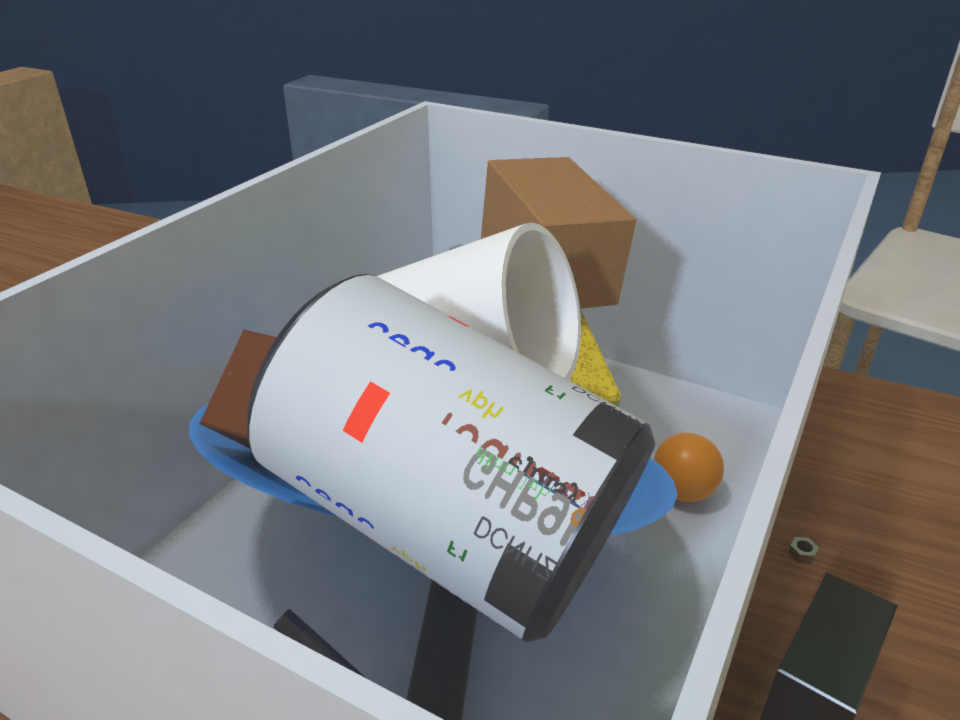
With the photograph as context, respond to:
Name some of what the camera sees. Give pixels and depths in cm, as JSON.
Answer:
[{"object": "can", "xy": [446, 448], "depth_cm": 20.7}, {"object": "box", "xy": [567, 216], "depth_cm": 37.5}]

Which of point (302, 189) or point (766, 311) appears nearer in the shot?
point (302, 189)

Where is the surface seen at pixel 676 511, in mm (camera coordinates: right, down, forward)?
(113, 87, 440)

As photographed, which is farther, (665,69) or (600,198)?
(665,69)

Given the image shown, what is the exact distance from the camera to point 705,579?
0.40 m

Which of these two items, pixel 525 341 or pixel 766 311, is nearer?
pixel 525 341

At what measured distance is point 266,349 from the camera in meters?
0.32

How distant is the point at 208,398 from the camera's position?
0.42 m

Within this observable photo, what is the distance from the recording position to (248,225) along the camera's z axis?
41.6 centimetres

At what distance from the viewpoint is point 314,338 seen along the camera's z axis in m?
0.22

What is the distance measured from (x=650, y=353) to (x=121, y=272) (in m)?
0.35

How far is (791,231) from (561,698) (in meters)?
0.30

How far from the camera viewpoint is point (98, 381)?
35.7cm

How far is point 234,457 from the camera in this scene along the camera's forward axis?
32.6cm

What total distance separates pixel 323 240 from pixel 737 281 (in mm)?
265

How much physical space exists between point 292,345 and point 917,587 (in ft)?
1.16

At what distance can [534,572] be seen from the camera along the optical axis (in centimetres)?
19.8

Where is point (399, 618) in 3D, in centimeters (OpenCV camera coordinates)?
(-4.0, 12.8, 37.9)
